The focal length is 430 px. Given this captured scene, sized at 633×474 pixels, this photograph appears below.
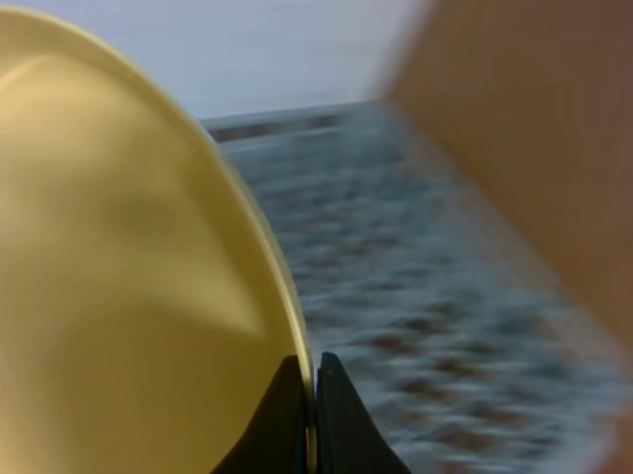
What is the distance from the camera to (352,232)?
507 mm

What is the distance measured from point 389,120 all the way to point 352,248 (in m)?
0.240

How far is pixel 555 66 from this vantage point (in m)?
0.502

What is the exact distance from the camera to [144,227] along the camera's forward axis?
12.7 cm

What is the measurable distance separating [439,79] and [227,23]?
0.317 metres

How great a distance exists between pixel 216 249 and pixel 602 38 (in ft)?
1.718

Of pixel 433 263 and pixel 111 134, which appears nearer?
pixel 111 134

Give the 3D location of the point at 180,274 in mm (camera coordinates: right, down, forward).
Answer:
(-40, 11, 124)

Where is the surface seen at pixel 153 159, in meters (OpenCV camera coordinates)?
(-0.048, -0.023, 0.124)

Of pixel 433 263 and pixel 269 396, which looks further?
pixel 433 263

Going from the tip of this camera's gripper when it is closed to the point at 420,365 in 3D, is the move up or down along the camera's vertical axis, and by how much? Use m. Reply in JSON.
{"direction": "down", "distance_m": 0.100}

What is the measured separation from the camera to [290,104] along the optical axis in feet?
2.044

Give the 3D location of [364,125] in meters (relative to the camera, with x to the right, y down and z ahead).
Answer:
(0.067, -0.156, 0.602)

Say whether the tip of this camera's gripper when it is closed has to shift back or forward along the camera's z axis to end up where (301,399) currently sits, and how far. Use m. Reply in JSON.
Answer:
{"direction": "back", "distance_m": 0.017}

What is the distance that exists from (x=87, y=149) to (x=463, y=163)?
0.581 meters

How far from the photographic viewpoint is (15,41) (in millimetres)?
124

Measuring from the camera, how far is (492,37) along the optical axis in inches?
21.65

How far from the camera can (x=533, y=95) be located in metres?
0.529

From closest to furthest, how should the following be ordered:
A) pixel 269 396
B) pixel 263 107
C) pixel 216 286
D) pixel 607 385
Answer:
pixel 269 396
pixel 216 286
pixel 607 385
pixel 263 107

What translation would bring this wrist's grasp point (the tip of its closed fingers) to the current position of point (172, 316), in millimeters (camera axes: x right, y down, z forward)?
(-39, -11, 30)

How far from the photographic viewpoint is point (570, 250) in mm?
546

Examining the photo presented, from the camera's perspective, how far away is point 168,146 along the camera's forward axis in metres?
0.122

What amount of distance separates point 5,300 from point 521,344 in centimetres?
51.1

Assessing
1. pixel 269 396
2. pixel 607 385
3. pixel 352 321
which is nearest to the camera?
pixel 269 396

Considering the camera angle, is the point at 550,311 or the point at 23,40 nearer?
the point at 23,40

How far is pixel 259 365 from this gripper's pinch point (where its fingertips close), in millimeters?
26
